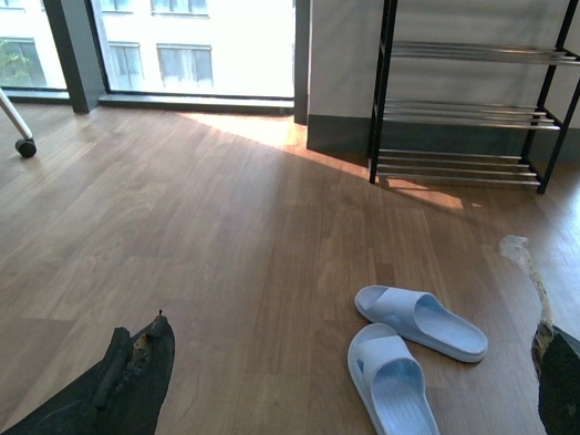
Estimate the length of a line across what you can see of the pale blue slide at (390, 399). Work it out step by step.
Actual size ≈ 9.3 cm
Opposite edges: (367, 410), (424, 384)
Size in the image = √((424 − 367)² + (410 − 384)²) = 63 px
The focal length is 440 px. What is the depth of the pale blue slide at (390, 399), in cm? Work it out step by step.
Depth = focal length × actual size / size in the image = 440 × 9.3 / 63 = 65.0 cm
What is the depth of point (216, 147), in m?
1.496
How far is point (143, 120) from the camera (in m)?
1.739
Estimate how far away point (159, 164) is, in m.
1.385
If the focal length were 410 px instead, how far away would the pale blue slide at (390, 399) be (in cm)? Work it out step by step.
Depth = focal length × actual size / size in the image = 410 × 9.3 / 63 = 60.5 cm
